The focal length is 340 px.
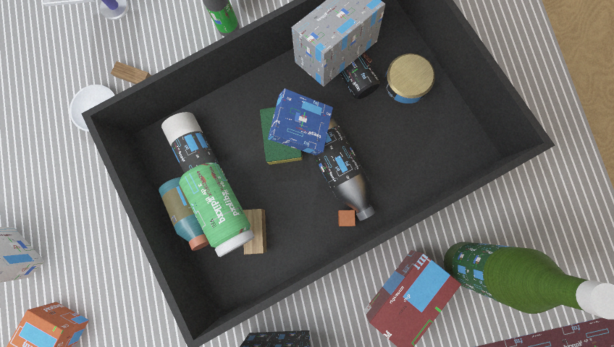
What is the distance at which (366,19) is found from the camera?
20.05 inches

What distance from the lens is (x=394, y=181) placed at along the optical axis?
61.9 cm

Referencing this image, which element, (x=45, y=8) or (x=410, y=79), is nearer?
(x=410, y=79)

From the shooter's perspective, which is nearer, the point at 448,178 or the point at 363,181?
the point at 363,181

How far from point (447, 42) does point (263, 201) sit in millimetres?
426

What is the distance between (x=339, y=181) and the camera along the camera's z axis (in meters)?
0.56

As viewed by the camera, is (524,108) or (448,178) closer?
(524,108)

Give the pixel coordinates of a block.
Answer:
[258,230]

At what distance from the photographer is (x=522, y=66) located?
2.114ft

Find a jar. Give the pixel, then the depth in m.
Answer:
(216, 207), 0.497 m

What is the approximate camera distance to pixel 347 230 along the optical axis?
610mm

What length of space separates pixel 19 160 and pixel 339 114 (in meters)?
0.62

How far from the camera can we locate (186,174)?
50.7 cm

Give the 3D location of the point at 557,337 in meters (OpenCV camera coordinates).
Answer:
(0.956, 0.625, 1.309)

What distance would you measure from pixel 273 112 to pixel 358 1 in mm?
227

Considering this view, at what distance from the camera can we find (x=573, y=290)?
32.1 centimetres

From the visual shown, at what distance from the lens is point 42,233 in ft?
2.09

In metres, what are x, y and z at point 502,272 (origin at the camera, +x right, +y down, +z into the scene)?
(0.232, 0.118, 0.408)

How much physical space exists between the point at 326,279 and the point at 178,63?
0.44 metres

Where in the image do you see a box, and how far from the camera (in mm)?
(300, 122), 519 mm

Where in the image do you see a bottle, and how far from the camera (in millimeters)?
[182, 215], 531 millimeters
